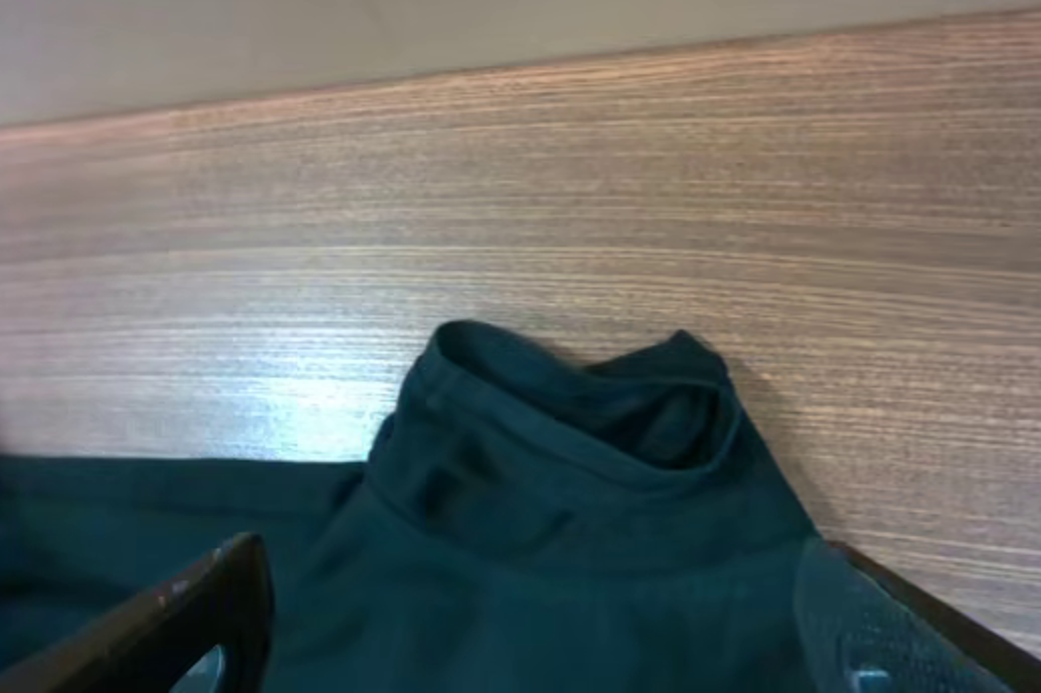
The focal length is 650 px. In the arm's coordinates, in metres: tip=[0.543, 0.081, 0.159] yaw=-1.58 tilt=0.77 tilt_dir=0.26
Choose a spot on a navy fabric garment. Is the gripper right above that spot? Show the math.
Navy fabric garment: at (557, 541)
Spot straight below the gripper: (656, 550)
Offset right in the image ≈ -0.039 m
Offset up in the image ≈ 0.003 m
Image right, in the arm's axes = (cos(yaw), sin(yaw)) = (cos(-1.58), sin(-1.58)) = (-0.009, -1.000)
Image up, in the arm's axes = (-sin(yaw), cos(yaw)) = (1.000, -0.009)
Move = offset right · image right + offset up · image up = -0.039 · (-0.009, -1.000) + 0.003 · (1.000, -0.009) = (0.003, 0.039) m
Goal = tip + move = (0.543, 0.081) + (0.003, 0.039) = (0.546, 0.120) m
Distance to move = √(0.003² + 0.039²) = 0.039 m
Lined up (within 0.02 m)? 0.039 ≥ 0.02, so no
